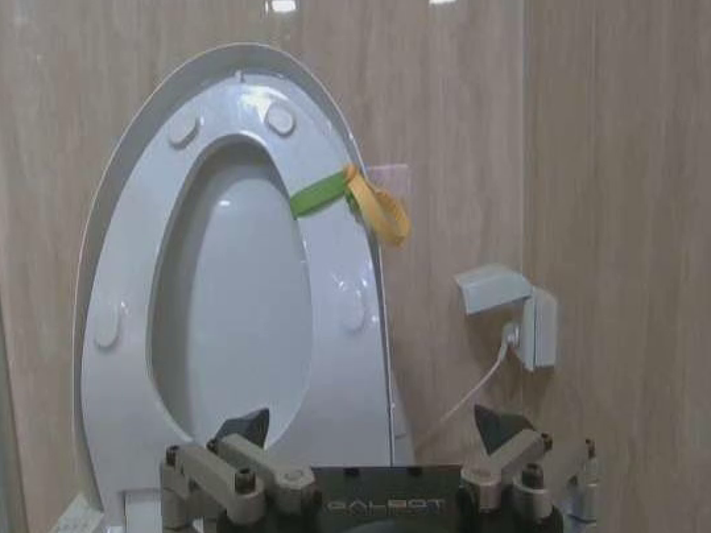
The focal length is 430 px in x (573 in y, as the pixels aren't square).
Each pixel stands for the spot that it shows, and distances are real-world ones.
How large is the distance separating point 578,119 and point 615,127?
0.09 m

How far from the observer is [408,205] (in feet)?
2.66

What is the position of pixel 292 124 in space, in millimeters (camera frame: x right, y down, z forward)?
(-81, -136, 554)

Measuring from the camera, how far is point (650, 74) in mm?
514

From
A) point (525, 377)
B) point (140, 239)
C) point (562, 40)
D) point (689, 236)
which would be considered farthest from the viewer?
point (525, 377)

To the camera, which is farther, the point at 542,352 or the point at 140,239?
the point at 542,352

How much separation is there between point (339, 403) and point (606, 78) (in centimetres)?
50.5

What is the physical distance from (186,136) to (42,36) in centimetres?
51.2

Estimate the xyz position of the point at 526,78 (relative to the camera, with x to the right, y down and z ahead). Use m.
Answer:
(0.319, -0.261, 0.800)

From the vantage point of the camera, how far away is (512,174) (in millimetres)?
801

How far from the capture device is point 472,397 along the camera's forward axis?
2.661 feet

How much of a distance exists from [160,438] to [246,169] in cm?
27.4

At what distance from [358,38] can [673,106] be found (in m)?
0.52

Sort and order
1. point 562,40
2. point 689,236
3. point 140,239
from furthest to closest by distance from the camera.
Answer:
point 562,40 → point 140,239 → point 689,236

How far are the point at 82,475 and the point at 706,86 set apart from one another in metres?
0.77

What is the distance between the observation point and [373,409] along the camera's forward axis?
1.486 ft

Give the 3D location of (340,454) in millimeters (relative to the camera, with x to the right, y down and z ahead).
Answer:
(-16, 153, 455)

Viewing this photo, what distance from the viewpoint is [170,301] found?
0.53 metres

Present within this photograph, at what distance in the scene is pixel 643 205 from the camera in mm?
531

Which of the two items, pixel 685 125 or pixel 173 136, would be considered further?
pixel 173 136

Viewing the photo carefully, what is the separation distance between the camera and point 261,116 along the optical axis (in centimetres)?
56.6

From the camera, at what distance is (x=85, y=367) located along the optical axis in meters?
0.50

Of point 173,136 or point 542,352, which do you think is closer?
point 173,136
